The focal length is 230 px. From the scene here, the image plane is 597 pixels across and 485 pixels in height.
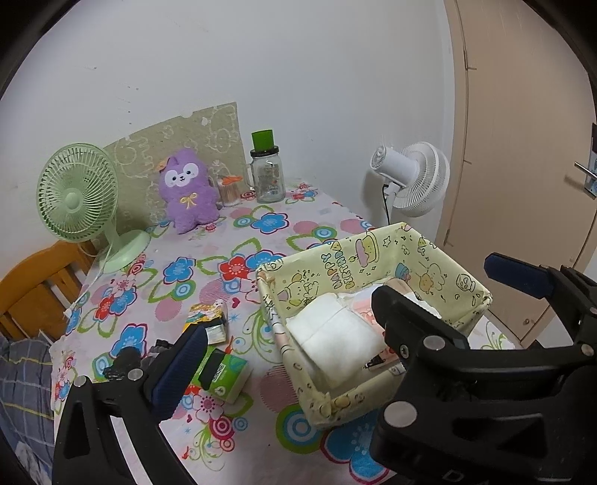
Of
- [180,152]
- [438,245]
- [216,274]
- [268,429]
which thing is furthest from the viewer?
[438,245]

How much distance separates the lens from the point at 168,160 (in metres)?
0.486

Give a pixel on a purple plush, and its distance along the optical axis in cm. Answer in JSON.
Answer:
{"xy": [188, 190], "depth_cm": 48.2}

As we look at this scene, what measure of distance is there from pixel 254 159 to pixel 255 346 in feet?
1.431

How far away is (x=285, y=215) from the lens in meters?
0.517

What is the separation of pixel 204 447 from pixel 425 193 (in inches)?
31.18

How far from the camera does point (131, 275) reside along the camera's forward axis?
1.318ft

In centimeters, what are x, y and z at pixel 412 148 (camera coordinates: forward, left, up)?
(68.9, -40.5, 40.6)

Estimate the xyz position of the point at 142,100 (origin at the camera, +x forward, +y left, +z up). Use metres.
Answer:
(0.379, 0.414, 0.421)

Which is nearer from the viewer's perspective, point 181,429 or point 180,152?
point 181,429

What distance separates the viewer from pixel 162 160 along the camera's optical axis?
504 mm

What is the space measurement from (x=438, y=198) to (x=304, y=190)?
431 mm

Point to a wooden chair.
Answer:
[40,283]

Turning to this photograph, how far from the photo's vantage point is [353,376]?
19.4 cm

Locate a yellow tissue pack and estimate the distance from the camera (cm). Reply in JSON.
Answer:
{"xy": [209, 317], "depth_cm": 26.6}

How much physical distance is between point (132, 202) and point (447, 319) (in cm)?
75.9

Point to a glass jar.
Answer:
[267, 175]

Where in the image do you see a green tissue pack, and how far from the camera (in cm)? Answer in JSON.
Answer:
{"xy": [223, 377], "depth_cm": 20.8}

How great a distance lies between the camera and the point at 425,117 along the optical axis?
778 mm

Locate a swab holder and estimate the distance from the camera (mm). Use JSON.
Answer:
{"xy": [229, 190], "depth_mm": 565}

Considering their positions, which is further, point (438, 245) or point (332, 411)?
point (438, 245)

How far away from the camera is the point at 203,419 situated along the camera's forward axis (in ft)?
0.622

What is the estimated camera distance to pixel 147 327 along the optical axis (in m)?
0.292
